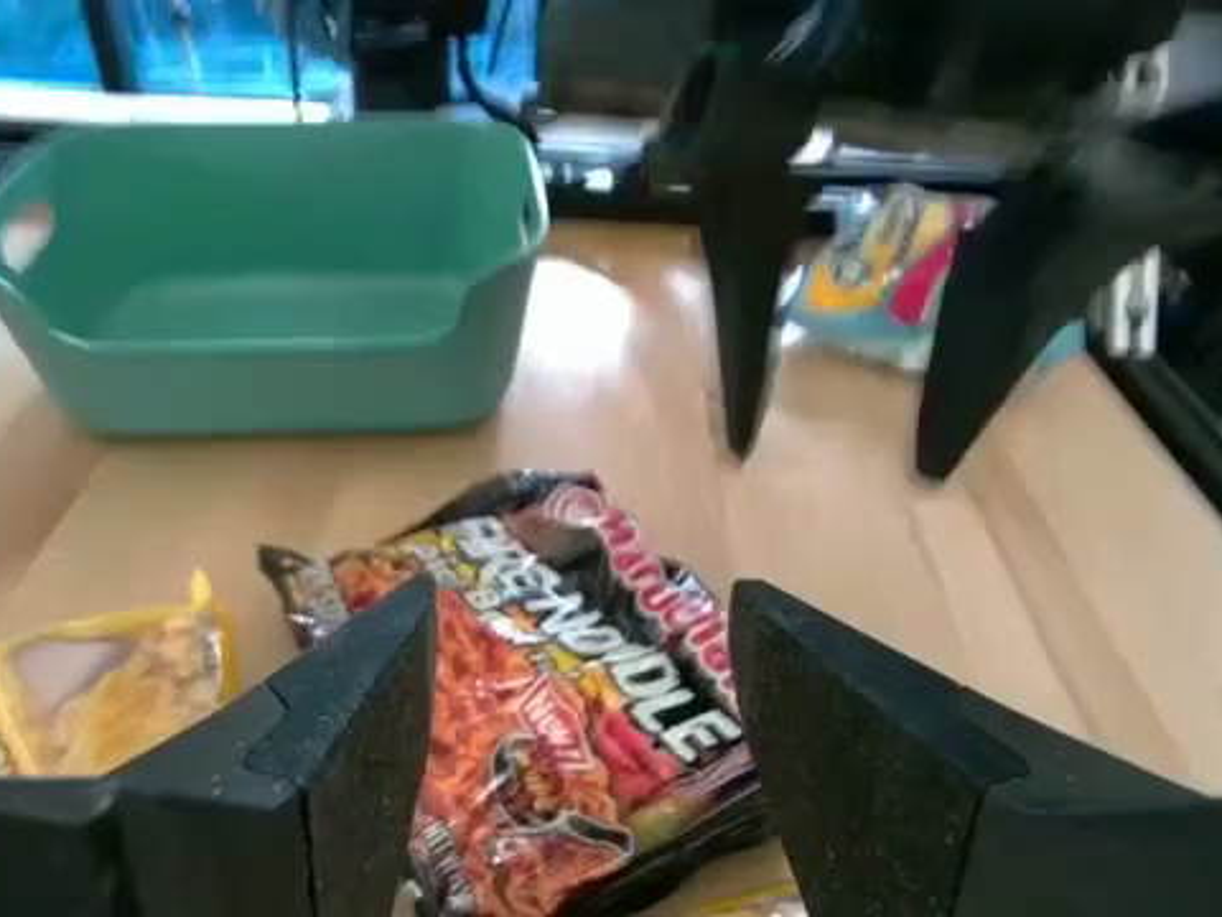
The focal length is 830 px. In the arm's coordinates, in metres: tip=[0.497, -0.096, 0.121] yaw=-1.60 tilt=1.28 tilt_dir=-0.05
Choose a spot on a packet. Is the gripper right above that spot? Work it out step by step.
Packet: at (574, 673)
Where the gripper would land: below the picture
Error right in the picture ≈ 0.012 m
Error up in the picture ≈ 0.063 m
Picture right, in the arm's axes = (cos(yaw), sin(yaw)) = (cos(-1.60), sin(-1.60)) = (-0.029, -1.000)
Picture up, in the arm's axes = (-sin(yaw), cos(yaw)) = (1.000, -0.029)
Move = error right × picture right + error up × picture up = 0.012 × (-0.029, -1.000) + 0.063 × (1.000, -0.029) = (0.063, -0.014) m
Goal = tip + move = (0.497, -0.096) + (0.063, -0.014) = (0.560, -0.110) m
Length of the move = √(0.063² + (-0.014)²) = 0.065 m
Lined up (within 0.02 m)? 0.065 ≥ 0.02, so no
